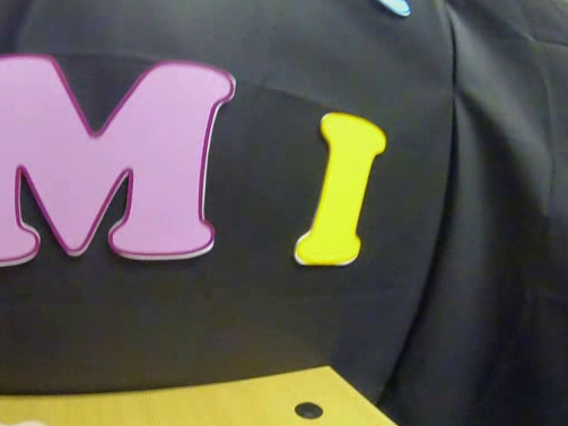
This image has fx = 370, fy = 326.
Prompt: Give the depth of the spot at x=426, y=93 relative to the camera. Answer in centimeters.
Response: Close to 75.1 centimeters.

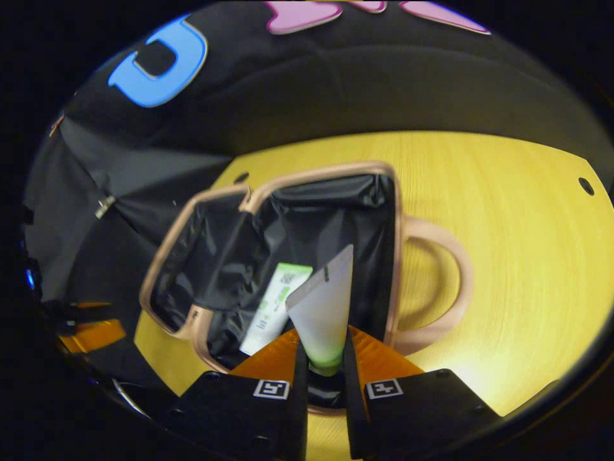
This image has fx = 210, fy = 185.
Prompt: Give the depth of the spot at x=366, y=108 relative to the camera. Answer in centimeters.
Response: Close to 31.2 centimeters.

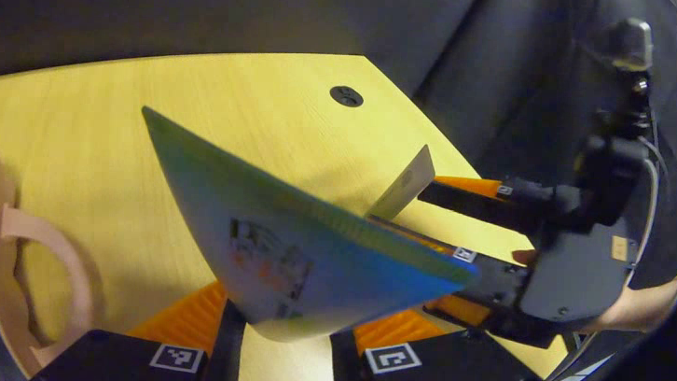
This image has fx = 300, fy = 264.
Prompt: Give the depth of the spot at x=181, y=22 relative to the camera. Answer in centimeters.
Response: Close to 28.5 centimeters.

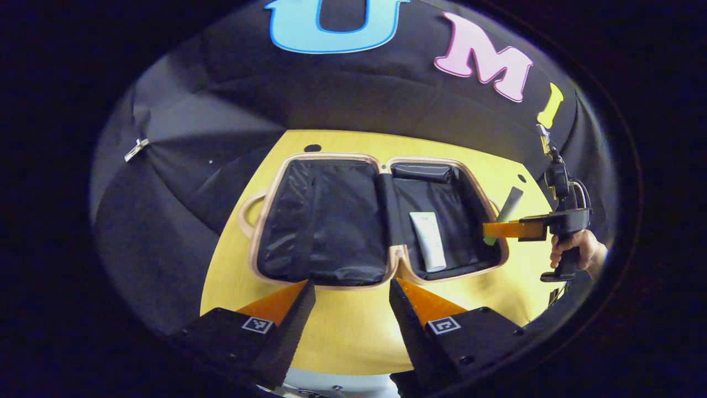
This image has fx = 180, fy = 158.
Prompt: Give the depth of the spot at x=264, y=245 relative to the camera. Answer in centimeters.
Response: Close to 25.4 centimeters.

